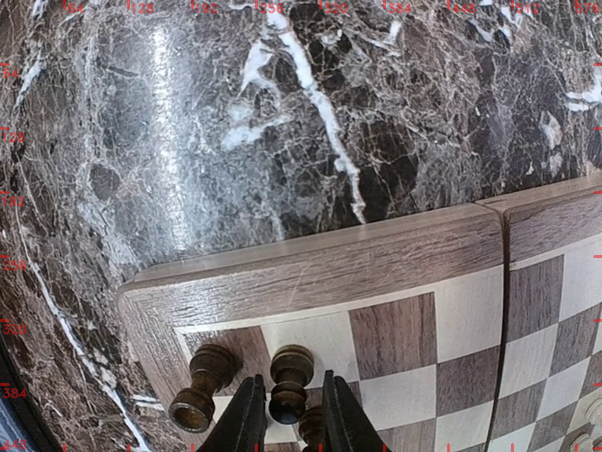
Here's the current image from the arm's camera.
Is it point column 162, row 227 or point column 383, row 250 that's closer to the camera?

Point column 383, row 250.

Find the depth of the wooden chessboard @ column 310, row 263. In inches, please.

Around 3.9 inches.

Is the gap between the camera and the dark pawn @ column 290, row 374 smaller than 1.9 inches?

No.

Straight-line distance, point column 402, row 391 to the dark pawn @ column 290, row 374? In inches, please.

Around 1.8 inches.

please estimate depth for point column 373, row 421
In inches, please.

Around 4.4 inches.

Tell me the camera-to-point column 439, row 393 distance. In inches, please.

Around 4.2 inches.

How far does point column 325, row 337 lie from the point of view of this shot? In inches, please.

Around 4.1 inches.

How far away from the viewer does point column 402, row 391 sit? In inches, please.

Around 4.2 inches.

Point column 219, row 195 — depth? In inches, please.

Around 4.8 inches.

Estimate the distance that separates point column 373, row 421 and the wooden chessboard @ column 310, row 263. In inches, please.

Around 2.9 inches.

